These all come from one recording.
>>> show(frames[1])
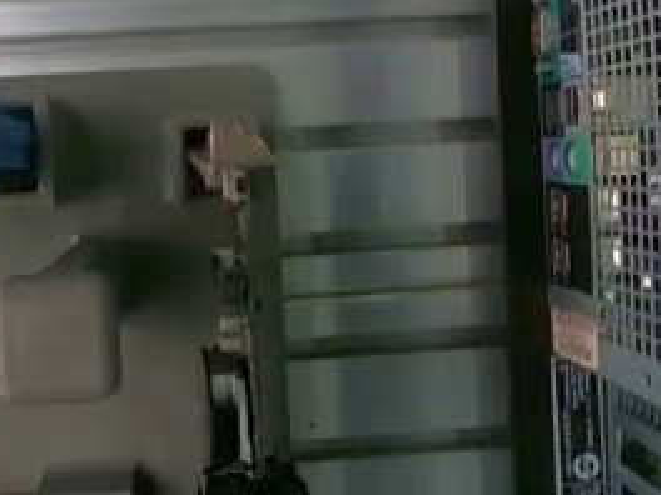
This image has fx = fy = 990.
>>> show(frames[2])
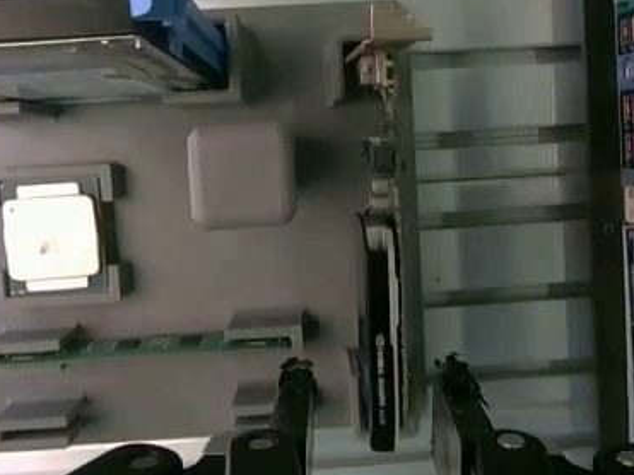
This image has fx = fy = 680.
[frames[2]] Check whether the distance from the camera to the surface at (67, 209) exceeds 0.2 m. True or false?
true

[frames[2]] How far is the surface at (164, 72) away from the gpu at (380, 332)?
about 0.123 m

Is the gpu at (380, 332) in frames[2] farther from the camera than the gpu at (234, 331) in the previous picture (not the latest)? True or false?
false

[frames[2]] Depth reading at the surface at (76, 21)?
about 0.171 m

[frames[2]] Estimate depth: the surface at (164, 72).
about 0.230 m

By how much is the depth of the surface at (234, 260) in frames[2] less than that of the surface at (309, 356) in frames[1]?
0.051 m

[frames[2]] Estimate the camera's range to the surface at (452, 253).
about 0.337 m

